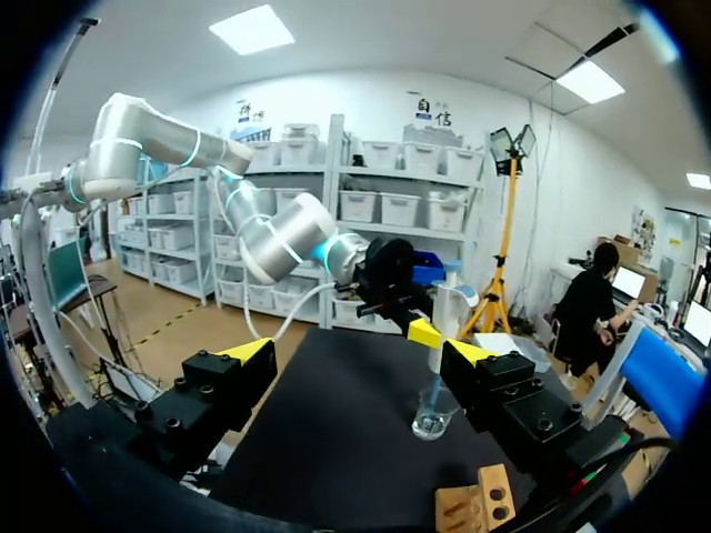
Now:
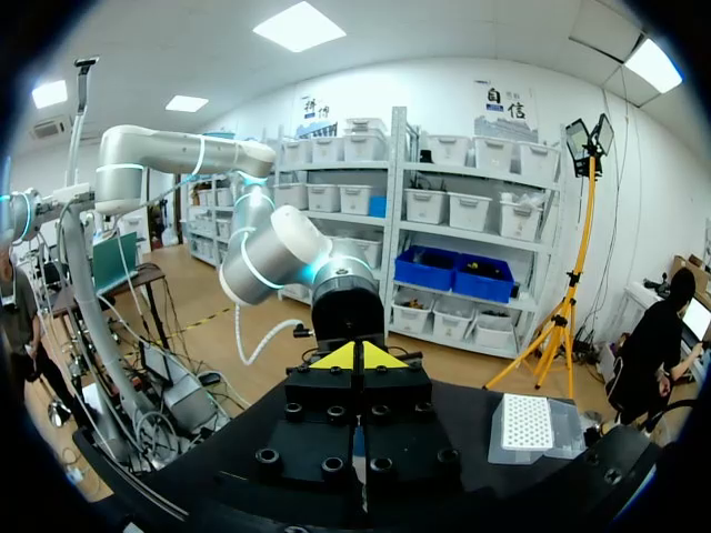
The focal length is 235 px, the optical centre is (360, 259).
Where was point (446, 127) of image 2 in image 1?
[374, 133]
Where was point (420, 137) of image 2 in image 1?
[352, 142]
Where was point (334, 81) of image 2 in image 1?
[272, 86]
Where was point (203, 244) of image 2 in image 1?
[134, 257]
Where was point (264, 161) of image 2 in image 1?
[246, 159]
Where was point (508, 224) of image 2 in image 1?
[436, 219]
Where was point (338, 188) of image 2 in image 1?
[274, 191]
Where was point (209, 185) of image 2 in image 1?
[140, 193]
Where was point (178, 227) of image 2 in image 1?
[106, 240]
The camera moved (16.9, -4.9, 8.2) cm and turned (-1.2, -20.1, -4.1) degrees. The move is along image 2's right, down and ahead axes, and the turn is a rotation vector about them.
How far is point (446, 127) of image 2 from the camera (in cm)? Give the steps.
Same point in image 1: (374, 133)
Lens distortion: too large to triangulate
Depth ~ 172.7 cm
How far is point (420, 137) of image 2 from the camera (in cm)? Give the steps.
Same point in image 1: (352, 142)
Lens distortion: too large to triangulate
Depth ~ 184.4 cm
